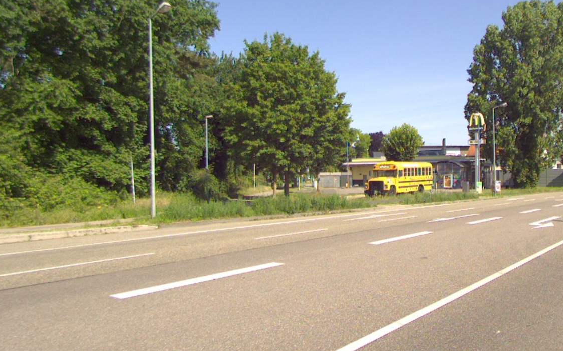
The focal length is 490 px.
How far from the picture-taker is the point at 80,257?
956 centimetres

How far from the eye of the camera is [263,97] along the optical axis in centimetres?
2782

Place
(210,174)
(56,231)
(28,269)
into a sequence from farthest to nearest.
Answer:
(210,174)
(56,231)
(28,269)

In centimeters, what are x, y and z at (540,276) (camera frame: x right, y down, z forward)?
(380, 142, 691)

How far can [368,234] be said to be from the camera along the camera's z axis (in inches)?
458

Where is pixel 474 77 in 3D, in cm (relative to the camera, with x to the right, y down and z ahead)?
(2750, -1338, 6799)

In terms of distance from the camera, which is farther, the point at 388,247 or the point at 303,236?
the point at 303,236

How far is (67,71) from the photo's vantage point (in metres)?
26.2

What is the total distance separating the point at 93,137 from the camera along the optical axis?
27345mm

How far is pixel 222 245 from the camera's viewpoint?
417 inches

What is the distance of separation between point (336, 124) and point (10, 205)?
1617 centimetres

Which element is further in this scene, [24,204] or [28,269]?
[24,204]

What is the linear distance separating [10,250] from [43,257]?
1.82 meters

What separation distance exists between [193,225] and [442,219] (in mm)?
8023

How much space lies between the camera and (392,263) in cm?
787

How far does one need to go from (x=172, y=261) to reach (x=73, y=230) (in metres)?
8.09

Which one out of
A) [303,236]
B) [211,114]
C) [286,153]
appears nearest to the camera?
[303,236]

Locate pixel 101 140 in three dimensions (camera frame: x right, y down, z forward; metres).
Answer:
(-9.62, -1.82, 27.66)

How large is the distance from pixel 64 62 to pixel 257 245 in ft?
62.8

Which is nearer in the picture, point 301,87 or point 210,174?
point 301,87

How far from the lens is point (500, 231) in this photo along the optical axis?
469 inches

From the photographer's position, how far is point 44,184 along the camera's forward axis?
2155 cm

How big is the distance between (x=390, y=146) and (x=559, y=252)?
37153 millimetres
